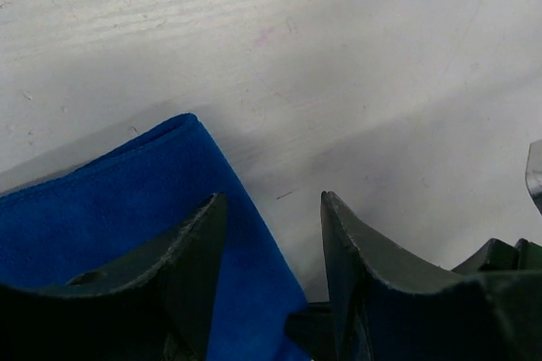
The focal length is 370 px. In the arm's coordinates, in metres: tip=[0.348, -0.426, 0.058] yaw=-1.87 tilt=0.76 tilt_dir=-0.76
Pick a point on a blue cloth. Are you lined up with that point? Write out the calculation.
Blue cloth: pixel (50, 231)
Where the gripper would land if lowered vertically: (243, 169)
Gap right in the image ≈ -0.083 m
Gap up in the image ≈ -0.013 m
Image right, in the arm's axes = (cos(yaw), sin(yaw)) = (cos(-1.87), sin(-1.87)) = (-0.295, -0.956)
Image up, in the arm's axes = (-sin(yaw), cos(yaw)) = (0.956, -0.295)
Move = gap right * image right + gap up * image up = -0.083 * (-0.295, -0.956) + (-0.013) * (0.956, -0.295) = (0.012, 0.083) m
New position = tip + move = (0.348, -0.426) + (0.012, 0.083) = (0.360, -0.343) m
Distance to move = sqrt(0.012^2 + 0.083^2) = 0.084 m
Lined up (within 0.02 m)? 0.084 >= 0.02, so no
